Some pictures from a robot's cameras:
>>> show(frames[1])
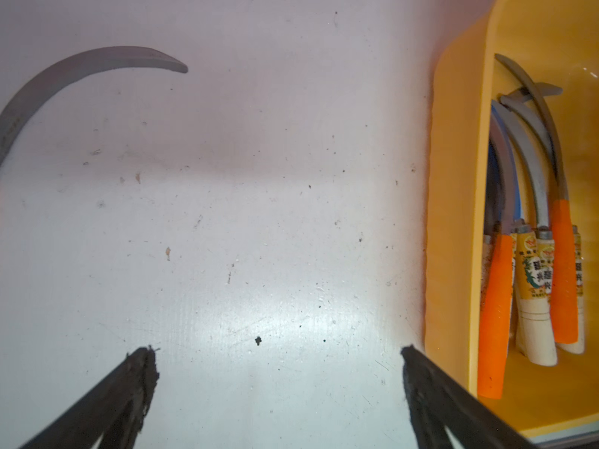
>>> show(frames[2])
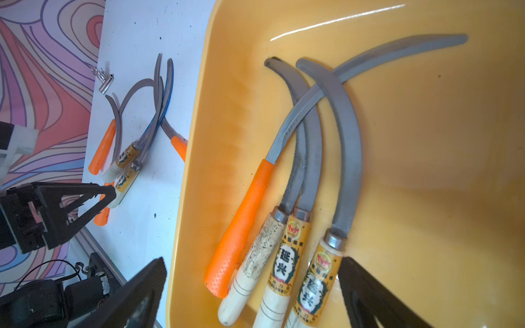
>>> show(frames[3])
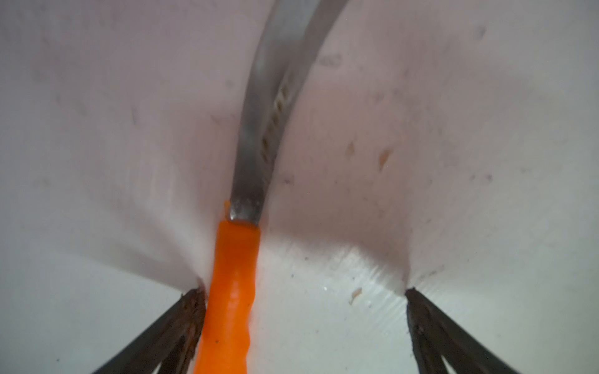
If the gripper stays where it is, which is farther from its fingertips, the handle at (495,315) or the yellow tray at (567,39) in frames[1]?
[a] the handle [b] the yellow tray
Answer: b
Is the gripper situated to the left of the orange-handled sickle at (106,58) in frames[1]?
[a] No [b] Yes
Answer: a
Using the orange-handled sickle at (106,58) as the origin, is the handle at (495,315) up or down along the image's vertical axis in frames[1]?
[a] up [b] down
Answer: b
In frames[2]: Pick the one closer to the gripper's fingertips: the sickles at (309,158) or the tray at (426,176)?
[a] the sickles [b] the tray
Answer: a
